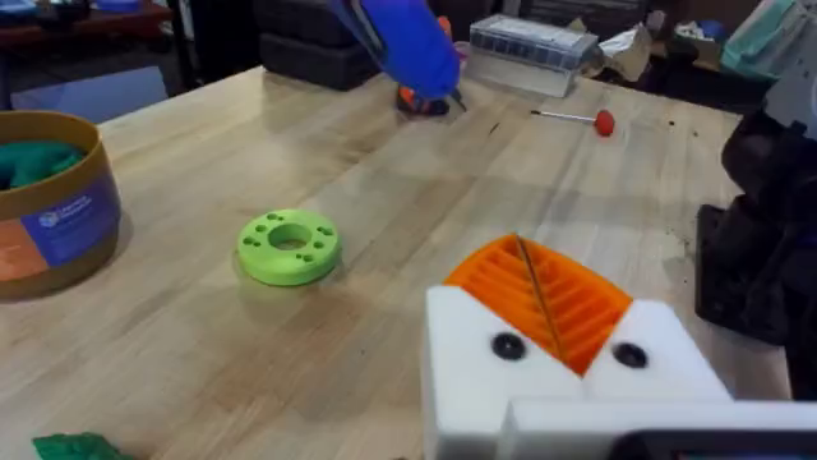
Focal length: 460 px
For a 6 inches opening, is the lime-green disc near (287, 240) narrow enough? Yes.
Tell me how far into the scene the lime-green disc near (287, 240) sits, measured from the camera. 43.5 centimetres.
